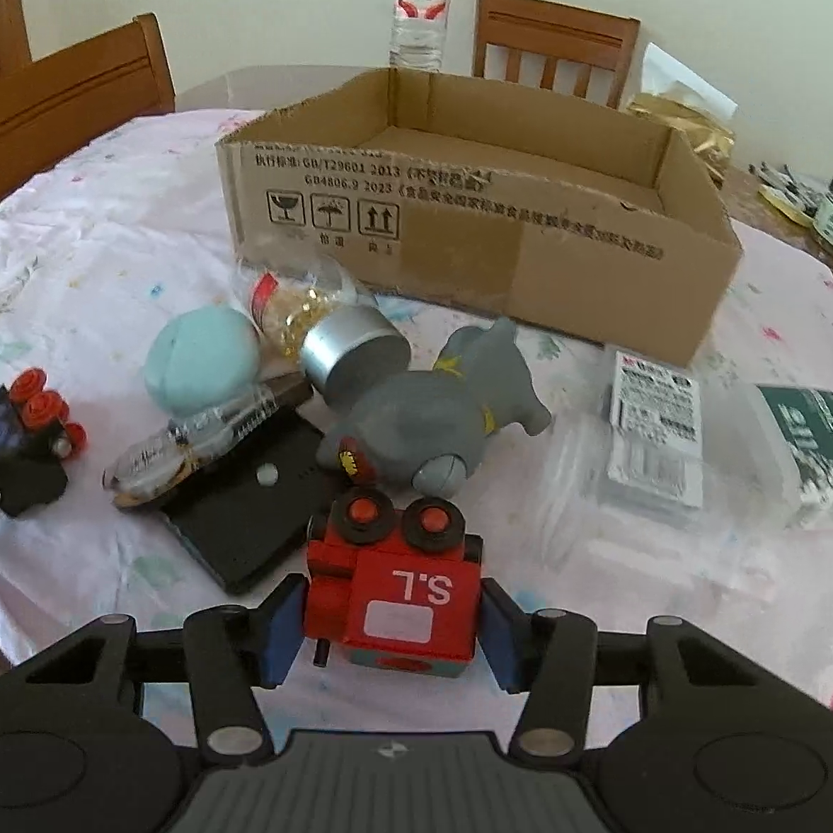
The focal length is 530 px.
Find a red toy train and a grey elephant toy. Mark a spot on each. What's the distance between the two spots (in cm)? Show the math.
Red toy train: pixel (395, 579), depth ~ 12.4 cm
Grey elephant toy: pixel (419, 429), depth ~ 16.1 cm
Offset across the image ~ 3.9 cm
Depth offset = 16.1 - 12.4 = 3.7 cm
Total distance = sqrt(offset across the image**2 + depth offset**2) = sqrt(3.9**2 + 3.7**2) = 5.4 cm
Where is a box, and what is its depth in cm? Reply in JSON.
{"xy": [545, 209], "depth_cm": 19.5}
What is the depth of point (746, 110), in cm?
85.7
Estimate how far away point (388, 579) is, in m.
0.125
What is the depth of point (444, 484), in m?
0.163
